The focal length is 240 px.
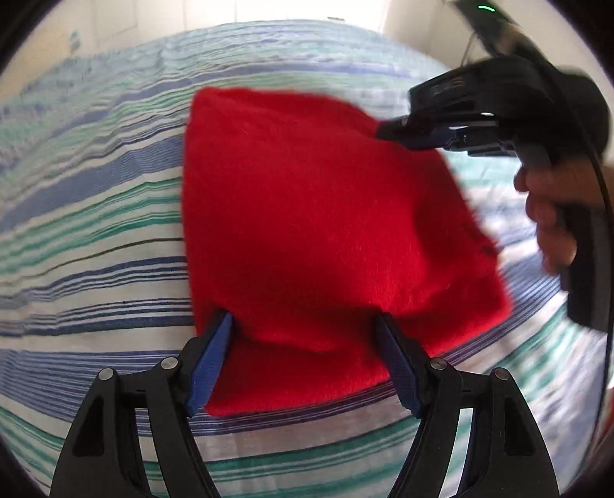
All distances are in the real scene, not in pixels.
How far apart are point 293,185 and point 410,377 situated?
0.12m

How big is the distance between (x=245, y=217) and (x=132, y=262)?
0.08 metres

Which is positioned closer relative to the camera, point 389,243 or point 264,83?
point 389,243

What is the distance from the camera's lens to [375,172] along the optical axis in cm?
15.6

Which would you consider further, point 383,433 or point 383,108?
point 383,108

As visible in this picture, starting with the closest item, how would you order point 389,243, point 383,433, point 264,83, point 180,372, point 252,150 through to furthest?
point 180,372
point 383,433
point 389,243
point 252,150
point 264,83

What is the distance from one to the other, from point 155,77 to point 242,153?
41.9 centimetres

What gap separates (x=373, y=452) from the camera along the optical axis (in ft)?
0.27

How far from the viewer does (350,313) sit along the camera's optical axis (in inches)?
4.49

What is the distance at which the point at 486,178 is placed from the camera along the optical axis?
0.693 feet

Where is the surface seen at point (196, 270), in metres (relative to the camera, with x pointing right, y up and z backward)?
(-0.060, -0.011, -0.118)

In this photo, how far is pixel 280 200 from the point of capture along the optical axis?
0.435 ft

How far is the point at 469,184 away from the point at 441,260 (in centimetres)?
13.0

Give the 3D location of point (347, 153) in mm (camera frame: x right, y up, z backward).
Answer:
(29, 70, -162)

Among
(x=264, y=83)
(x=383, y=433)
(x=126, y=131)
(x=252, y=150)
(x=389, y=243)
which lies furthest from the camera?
(x=264, y=83)

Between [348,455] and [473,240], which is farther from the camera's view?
[473,240]

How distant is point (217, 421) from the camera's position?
0.08m

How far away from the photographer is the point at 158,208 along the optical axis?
0.14 m

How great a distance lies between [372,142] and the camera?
0.17 meters

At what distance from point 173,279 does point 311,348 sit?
0.278 ft

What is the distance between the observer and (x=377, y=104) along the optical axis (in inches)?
10.17

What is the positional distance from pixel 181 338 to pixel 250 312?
0.133 feet

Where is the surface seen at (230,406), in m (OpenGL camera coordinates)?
(-0.035, -0.073, -0.088)
